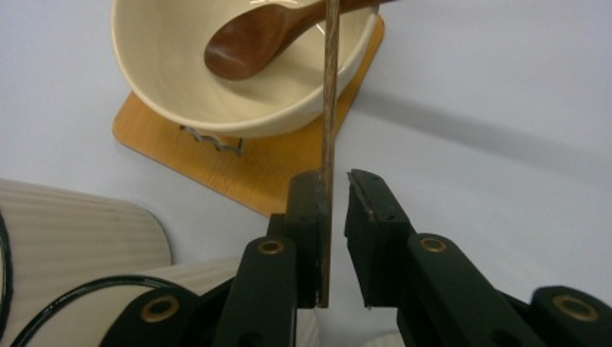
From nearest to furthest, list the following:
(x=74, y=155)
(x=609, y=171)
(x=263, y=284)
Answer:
(x=263, y=284)
(x=609, y=171)
(x=74, y=155)

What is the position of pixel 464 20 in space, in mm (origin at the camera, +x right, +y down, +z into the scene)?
(95, -92, 187)

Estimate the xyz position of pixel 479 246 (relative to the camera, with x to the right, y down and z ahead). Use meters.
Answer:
(0.091, 0.038, 0.164)

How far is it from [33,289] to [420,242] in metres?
0.123

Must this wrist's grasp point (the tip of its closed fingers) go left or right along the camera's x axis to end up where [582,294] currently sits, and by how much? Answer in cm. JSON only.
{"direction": "right", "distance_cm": 4.3}

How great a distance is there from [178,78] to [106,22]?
0.384 ft

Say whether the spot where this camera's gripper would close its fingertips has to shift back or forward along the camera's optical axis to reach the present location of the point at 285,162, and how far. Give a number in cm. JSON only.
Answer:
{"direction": "forward", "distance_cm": 7.2}

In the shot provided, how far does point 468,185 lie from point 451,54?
78mm

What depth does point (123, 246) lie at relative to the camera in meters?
0.149

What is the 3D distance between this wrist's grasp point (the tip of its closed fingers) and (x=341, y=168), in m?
0.072

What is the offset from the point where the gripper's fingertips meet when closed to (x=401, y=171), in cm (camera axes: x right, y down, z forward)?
(4.5, -0.8, 6.5)

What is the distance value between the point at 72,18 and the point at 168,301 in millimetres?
272

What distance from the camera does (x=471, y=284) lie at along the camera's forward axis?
0.196 ft

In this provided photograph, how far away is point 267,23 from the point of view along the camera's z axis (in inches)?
6.46

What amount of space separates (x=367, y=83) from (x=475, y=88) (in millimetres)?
61

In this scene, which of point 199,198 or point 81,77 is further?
point 81,77

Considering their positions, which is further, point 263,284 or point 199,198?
point 199,198

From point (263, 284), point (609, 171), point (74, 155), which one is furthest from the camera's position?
point (74, 155)

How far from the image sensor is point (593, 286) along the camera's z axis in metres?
0.153

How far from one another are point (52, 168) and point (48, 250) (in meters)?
0.136

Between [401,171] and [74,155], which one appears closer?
[401,171]

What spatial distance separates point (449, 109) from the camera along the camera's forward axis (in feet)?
0.587

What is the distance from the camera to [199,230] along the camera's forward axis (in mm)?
190

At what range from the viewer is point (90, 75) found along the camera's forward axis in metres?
0.224

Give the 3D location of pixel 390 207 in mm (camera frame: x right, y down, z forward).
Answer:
(22, 9, 82)

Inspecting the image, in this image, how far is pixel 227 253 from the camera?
185 mm

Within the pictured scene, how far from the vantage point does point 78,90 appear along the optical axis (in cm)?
22.3
